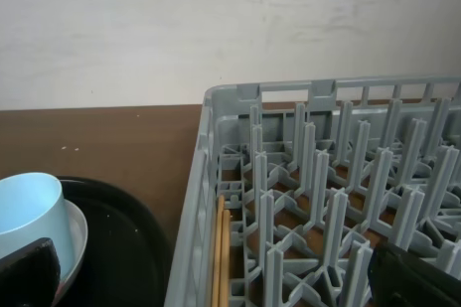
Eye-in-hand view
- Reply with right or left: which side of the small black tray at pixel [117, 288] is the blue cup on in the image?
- Left
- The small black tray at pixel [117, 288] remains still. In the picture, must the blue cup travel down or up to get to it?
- Down
